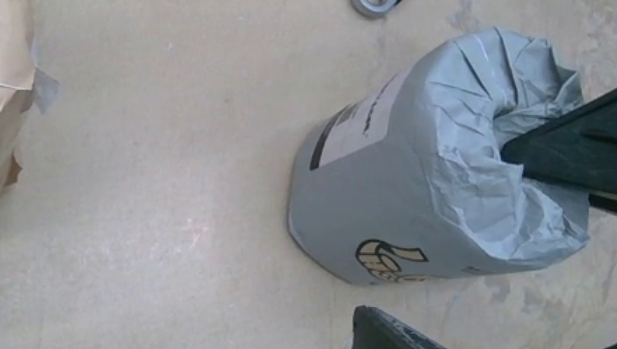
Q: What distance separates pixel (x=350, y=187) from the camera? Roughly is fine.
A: About 0.30 m from the camera.
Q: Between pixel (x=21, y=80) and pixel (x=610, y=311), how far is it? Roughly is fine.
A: I'd say 0.44 m.
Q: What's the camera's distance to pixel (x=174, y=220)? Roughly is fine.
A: 0.31 m.
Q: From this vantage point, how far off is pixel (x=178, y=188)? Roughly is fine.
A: Close to 0.32 m.
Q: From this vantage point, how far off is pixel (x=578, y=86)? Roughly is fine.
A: That's 0.31 m.
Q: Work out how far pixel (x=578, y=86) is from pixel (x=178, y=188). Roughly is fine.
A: roughly 0.20 m
